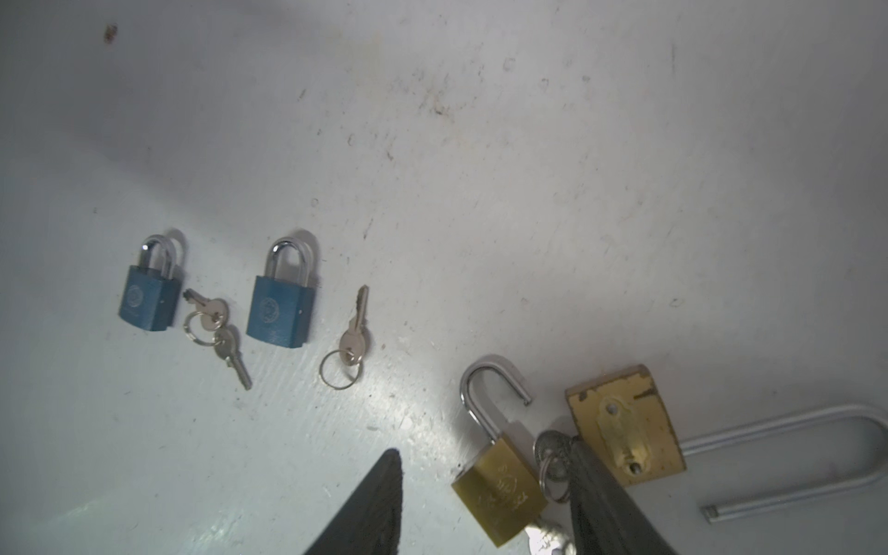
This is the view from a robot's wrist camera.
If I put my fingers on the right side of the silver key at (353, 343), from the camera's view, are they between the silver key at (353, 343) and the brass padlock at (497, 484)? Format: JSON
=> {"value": "yes"}
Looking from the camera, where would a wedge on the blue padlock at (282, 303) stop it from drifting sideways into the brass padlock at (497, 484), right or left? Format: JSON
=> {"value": "right"}
